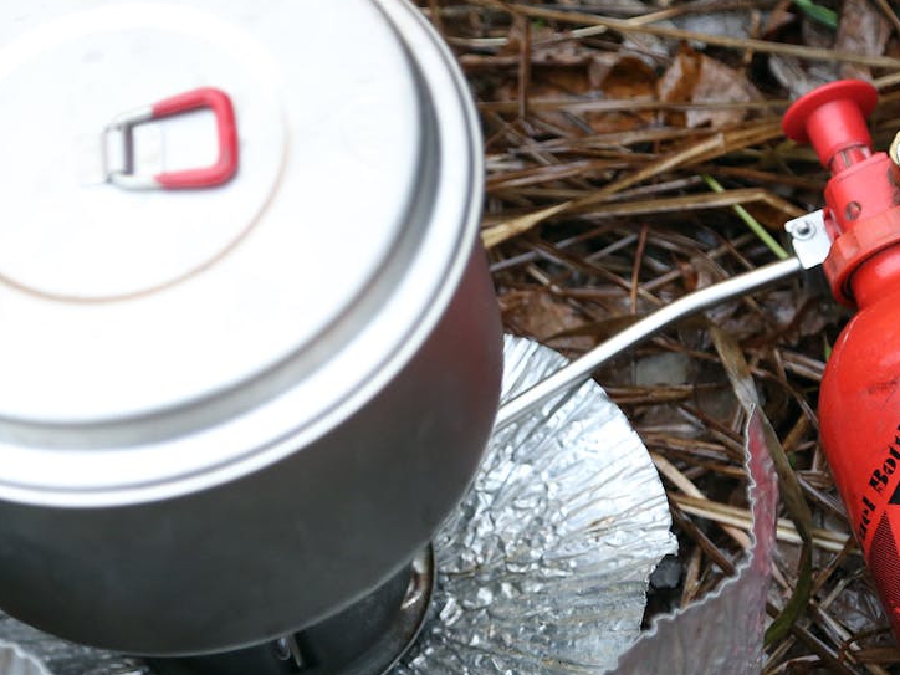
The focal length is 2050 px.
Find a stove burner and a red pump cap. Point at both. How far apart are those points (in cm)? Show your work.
Stove burner: pixel (310, 654), depth ≈ 55.2 cm
Red pump cap: pixel (852, 178), depth ≈ 55.1 cm
Gap in the image plane ≈ 19.3 cm
Depth gap = 55.2 − 55.1 = 0.1 cm
Distance = √(gap in the image plane² + depth gap²) = √(19.3² + 0.1²) = 19.3 cm
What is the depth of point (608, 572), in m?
0.58
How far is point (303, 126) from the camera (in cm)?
42.9
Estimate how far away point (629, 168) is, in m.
0.66
